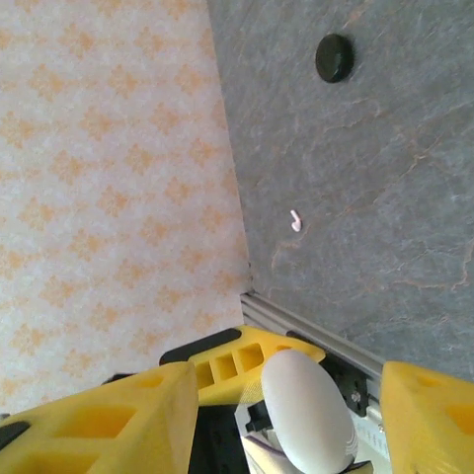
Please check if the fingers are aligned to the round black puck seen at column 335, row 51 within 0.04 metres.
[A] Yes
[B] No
B
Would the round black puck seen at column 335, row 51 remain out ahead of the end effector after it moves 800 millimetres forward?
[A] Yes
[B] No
B
